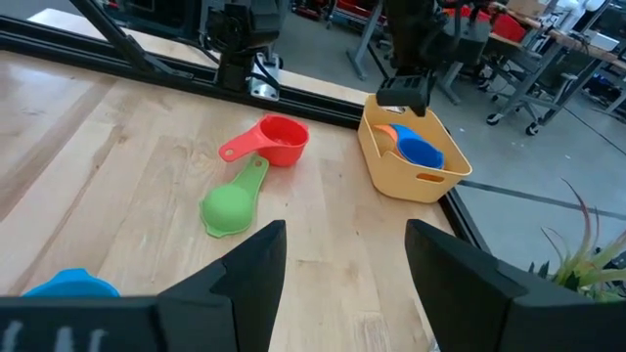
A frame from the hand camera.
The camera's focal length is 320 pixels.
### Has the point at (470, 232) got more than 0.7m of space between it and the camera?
No

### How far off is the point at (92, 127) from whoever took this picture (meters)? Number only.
0.405

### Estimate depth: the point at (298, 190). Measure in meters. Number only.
0.440

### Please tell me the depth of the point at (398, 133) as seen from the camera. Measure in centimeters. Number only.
53.2

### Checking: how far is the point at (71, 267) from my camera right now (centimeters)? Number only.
27.6

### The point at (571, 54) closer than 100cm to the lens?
No

